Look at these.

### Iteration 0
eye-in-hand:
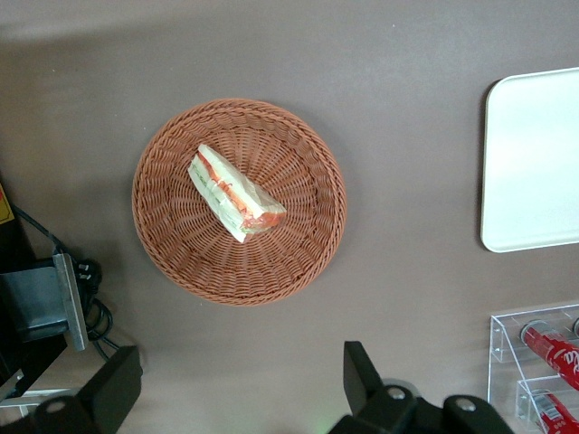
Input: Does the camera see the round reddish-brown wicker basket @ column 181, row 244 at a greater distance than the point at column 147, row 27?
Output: yes
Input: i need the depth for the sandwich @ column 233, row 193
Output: ~42.5 centimeters
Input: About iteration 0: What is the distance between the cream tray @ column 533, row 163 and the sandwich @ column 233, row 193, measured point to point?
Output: ~44.9 centimeters
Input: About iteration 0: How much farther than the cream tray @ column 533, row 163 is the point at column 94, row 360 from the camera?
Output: ~9.0 centimeters

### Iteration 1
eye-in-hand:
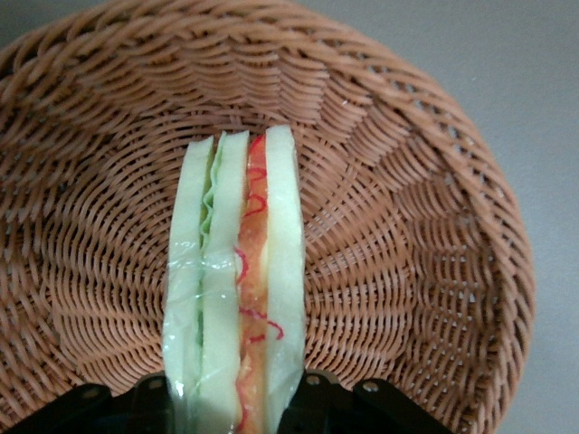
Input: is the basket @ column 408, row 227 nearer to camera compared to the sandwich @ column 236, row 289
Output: no
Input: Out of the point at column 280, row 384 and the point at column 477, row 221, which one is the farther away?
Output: the point at column 477, row 221

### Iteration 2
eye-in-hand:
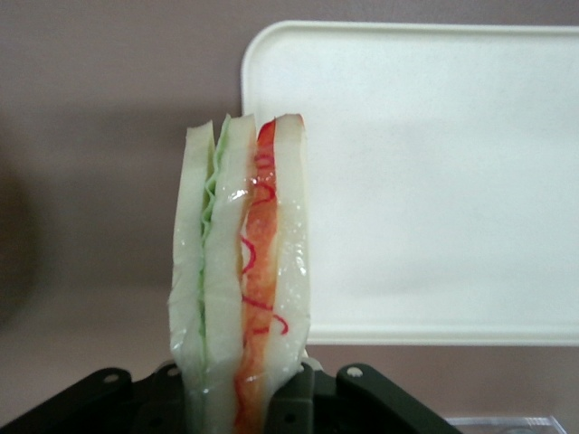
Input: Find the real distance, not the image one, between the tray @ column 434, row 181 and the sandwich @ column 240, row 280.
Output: ~22.3 centimeters
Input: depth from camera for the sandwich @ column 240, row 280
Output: ~11.2 centimeters
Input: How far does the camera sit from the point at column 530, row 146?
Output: ~27.4 centimeters
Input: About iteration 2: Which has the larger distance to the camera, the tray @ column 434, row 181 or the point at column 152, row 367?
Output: the point at column 152, row 367
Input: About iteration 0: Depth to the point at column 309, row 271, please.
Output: ~51.2 centimeters

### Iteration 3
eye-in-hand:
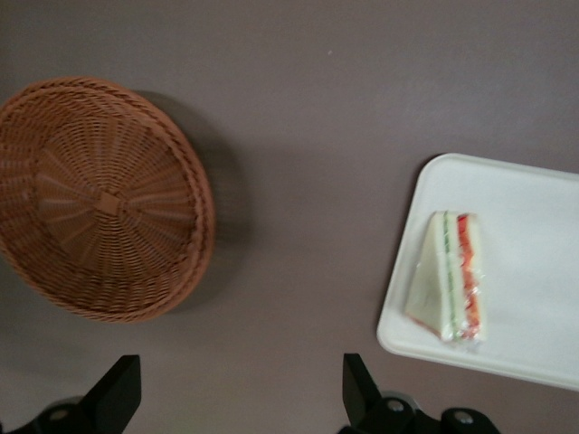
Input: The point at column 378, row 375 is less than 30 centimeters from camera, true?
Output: no
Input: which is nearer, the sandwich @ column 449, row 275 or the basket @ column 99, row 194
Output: the sandwich

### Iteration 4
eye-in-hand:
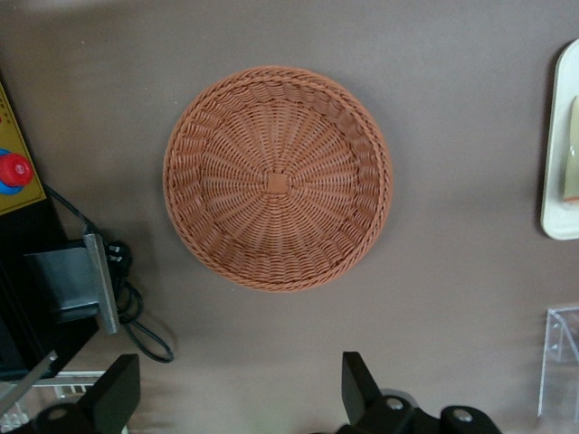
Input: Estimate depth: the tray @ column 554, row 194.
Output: ~48.6 centimeters
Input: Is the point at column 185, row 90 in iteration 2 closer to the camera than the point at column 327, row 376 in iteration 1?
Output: no
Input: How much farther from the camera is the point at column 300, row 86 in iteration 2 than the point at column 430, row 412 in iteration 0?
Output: 14.9 centimeters
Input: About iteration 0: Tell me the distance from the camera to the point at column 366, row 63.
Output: ~48.1 centimeters
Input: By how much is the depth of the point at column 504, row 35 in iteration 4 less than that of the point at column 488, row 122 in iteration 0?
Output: 7.3 centimeters
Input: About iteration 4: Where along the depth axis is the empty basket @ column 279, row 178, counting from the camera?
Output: ~48.4 centimeters
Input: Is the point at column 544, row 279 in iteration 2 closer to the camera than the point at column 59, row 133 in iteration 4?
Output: yes
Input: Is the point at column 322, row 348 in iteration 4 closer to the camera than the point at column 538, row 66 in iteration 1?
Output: no
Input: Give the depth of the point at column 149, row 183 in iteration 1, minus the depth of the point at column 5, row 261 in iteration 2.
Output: -12.7 centimeters
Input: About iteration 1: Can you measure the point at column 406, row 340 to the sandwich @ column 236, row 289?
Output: ~13.6 centimeters
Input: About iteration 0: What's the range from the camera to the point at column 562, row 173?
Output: ~53.2 centimeters
